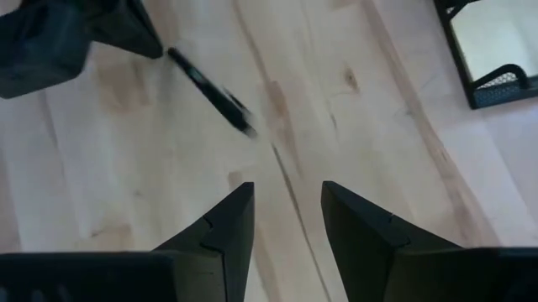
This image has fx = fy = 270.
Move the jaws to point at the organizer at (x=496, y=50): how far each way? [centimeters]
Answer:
Right by 18.9cm, up by 5.4cm
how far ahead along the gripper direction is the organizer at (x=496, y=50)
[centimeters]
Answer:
15.6cm
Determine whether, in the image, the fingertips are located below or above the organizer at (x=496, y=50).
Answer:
Below
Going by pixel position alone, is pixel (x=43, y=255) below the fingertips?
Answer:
Yes
